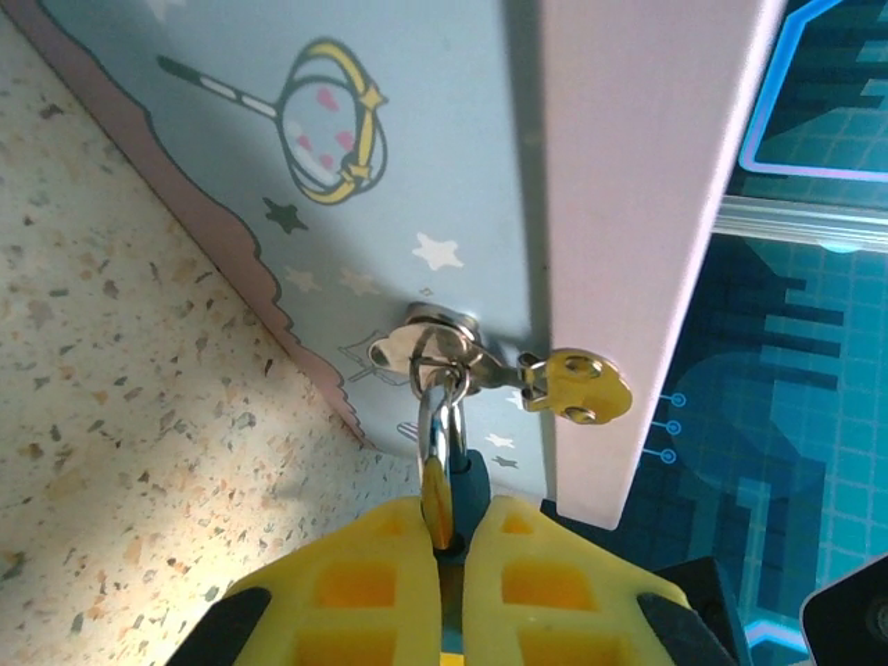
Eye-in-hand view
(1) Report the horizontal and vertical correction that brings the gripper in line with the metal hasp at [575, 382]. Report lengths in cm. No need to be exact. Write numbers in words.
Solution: two centimetres to the right, then three centimetres up
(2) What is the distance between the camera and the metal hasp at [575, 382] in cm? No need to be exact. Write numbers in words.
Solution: eight centimetres
